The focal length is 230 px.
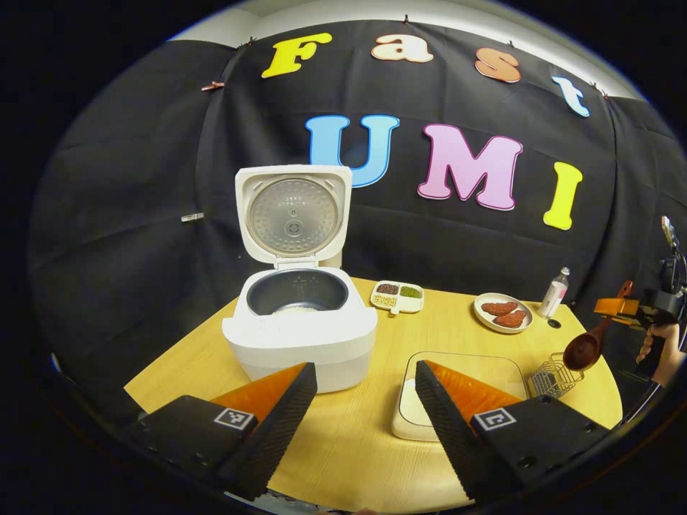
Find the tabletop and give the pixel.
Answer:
(362, 443)

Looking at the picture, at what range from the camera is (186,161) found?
71.8 centimetres

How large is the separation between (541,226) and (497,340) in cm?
52.0

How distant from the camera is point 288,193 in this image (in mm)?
444

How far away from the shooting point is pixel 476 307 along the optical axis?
0.582 metres

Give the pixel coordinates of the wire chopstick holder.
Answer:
(554, 375)

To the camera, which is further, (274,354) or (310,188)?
(310,188)

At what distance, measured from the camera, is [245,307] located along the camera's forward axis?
15.25 inches

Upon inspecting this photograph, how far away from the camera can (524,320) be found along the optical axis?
20.05 inches

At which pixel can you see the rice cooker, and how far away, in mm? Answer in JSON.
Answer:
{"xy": [300, 329], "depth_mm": 282}

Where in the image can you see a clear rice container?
(412, 408)

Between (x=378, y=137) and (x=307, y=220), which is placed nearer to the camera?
(x=307, y=220)

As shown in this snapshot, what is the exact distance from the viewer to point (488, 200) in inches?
25.31

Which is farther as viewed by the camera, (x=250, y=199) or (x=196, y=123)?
(x=196, y=123)

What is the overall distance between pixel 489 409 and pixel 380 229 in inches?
29.54

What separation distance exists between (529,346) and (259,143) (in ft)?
3.972

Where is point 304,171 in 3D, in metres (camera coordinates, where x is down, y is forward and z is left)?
(-0.191, 0.415, 0.079)

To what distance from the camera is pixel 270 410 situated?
82 millimetres

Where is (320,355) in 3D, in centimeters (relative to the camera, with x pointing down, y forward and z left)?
(14.6, 27.5, 3.3)

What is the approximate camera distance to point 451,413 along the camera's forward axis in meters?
0.072
